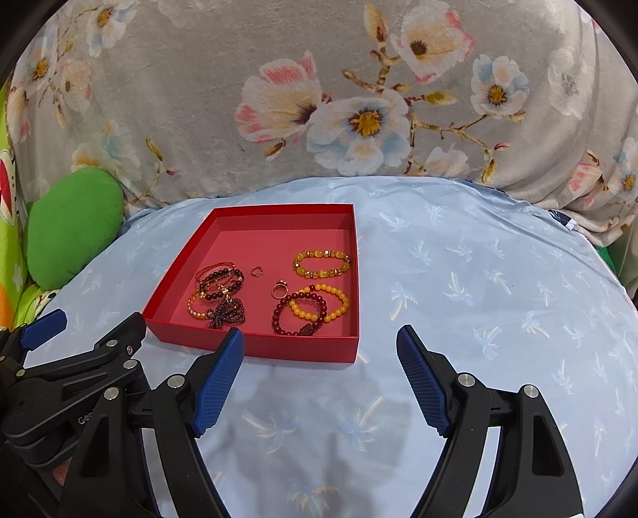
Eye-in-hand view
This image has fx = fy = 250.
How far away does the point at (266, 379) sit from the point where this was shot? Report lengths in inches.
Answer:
8.7
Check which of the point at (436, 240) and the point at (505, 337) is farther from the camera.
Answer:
point at (436, 240)
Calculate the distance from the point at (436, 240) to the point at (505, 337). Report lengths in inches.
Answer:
7.8
